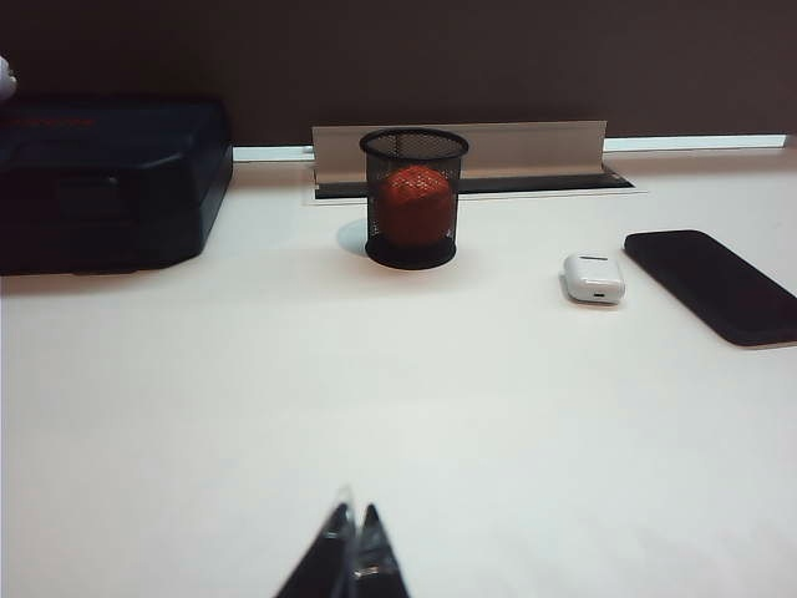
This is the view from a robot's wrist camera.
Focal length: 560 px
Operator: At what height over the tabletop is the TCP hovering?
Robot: approx. 5.9in
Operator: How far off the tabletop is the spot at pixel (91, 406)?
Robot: approx. 0.0in
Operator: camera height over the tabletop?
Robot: approx. 9.1in
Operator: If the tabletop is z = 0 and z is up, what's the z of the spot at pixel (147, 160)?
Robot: approx. 3.5in
